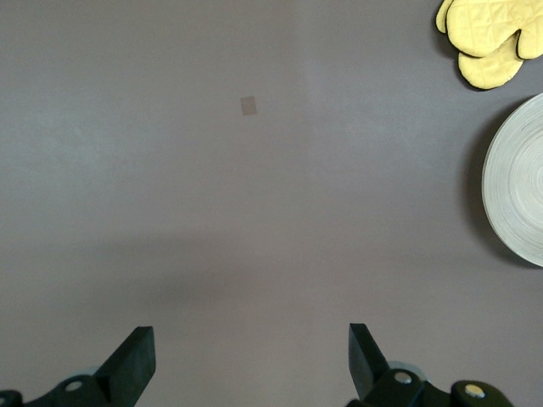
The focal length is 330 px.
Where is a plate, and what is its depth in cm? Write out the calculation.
Pixel: (513, 161)
Endpoints: (512, 113), (512, 250)
Span in the image = 250 - 113 = 137 px
Real span ≈ 21.6 cm
Distance = focal length × real span / span in the image = 330 × 21.6 / 137 = 52.0 cm
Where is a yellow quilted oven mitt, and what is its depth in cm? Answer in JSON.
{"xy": [479, 25], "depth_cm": 50.0}
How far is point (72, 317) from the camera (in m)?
0.59
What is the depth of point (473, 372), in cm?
59.1
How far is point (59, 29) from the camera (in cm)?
53.7
